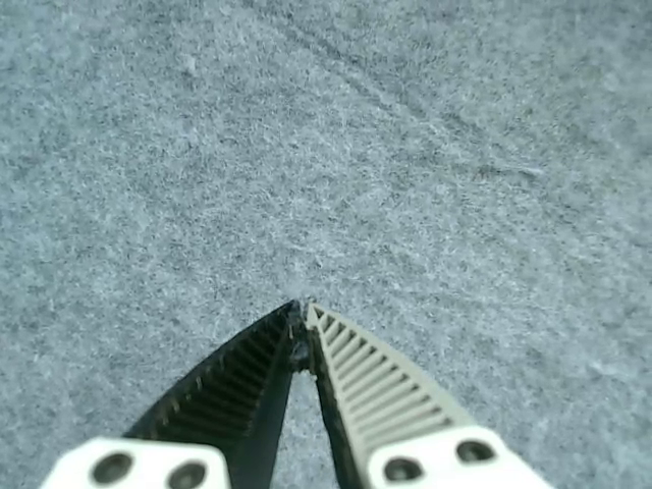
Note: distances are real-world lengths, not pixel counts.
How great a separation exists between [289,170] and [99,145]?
68 millimetres

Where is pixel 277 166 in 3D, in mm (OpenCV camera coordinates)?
(-17, -28, 164)

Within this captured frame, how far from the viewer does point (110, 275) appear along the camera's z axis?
16.3cm

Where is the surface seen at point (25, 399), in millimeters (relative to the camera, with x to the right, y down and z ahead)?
(-106, 55, 163)

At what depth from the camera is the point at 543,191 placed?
164 millimetres

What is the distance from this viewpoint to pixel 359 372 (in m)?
0.100

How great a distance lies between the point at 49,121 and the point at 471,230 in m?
0.154

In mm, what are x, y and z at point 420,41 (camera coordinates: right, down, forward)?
(33, -72, 163)

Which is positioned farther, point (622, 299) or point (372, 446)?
point (622, 299)

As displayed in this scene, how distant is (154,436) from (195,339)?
8.5 cm

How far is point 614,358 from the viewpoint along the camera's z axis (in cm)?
16.5

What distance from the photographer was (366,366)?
10.1 centimetres

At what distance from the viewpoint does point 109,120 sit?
0.163 meters

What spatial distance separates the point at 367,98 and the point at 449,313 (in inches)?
3.22

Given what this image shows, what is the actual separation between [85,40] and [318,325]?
132 millimetres

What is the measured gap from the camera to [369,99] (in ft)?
0.537

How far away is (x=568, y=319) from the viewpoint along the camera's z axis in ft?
0.540

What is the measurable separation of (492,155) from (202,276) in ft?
0.367

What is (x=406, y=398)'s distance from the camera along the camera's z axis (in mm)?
90

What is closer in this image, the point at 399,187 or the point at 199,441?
the point at 199,441

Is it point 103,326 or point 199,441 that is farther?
point 103,326
